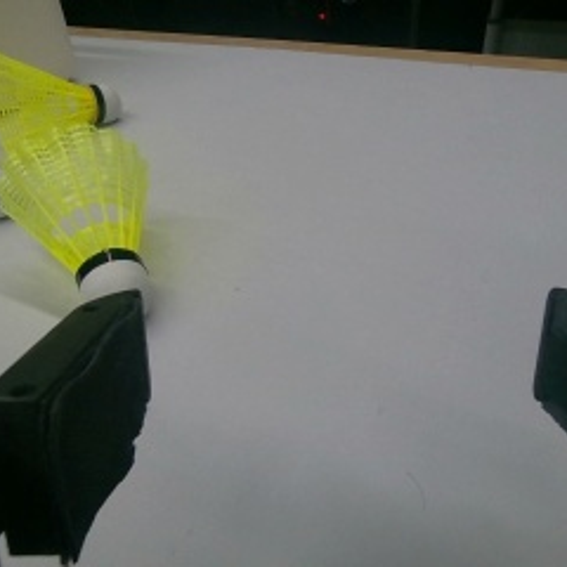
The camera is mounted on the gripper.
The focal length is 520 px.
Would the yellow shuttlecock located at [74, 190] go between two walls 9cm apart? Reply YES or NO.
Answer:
YES
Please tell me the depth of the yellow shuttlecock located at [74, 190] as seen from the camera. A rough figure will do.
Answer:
~8in
